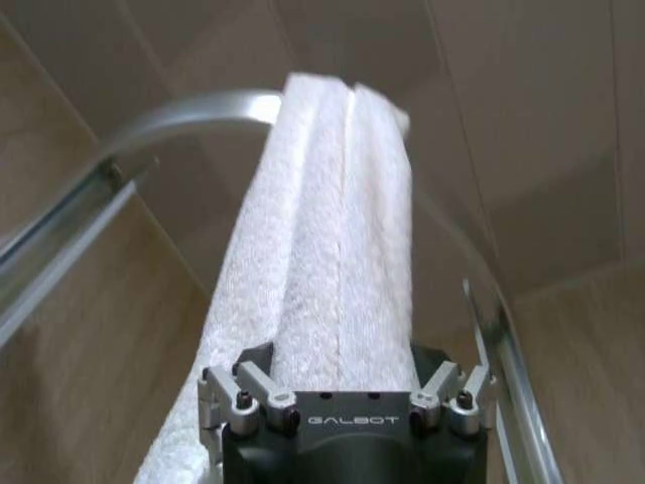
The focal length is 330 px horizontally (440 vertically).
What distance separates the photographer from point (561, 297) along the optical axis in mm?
920

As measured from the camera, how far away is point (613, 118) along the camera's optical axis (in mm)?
727

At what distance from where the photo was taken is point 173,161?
0.903 metres

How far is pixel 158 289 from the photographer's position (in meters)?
0.979

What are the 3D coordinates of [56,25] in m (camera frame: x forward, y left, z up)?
(0.790, 0.649, 0.396)

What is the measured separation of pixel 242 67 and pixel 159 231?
485 mm

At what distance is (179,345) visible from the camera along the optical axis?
996 mm

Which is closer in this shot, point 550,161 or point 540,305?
point 550,161

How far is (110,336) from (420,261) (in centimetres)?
83.9

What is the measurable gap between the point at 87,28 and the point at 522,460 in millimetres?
1070

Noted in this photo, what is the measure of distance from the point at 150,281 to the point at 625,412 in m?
1.212

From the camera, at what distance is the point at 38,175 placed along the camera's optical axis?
0.779m

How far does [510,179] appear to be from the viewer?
0.813 meters

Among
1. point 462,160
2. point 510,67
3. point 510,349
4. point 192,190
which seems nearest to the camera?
point 510,349

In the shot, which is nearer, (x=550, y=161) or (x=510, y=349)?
(x=510, y=349)

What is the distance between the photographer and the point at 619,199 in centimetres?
80.7

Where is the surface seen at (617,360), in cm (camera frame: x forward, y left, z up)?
(77.9, -69.1, -20.5)

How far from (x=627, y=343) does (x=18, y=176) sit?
4.770 ft

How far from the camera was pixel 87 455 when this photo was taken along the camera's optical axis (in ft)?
2.370

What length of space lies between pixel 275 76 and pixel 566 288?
2.956 ft

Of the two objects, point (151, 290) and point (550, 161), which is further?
point (151, 290)

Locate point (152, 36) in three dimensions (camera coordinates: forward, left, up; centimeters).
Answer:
(77.4, 41.1, 37.0)

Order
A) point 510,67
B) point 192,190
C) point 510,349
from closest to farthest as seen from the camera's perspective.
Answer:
point 510,349
point 510,67
point 192,190
